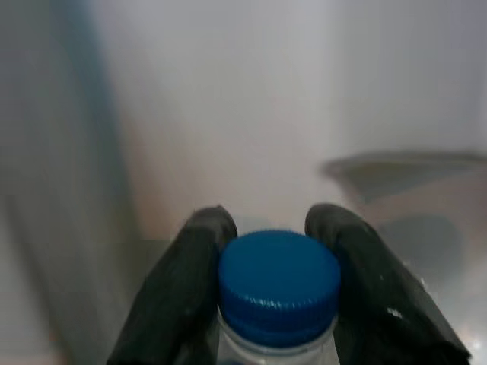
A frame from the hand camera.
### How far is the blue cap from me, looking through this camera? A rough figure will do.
7 cm.

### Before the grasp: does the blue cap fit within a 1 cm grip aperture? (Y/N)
N.

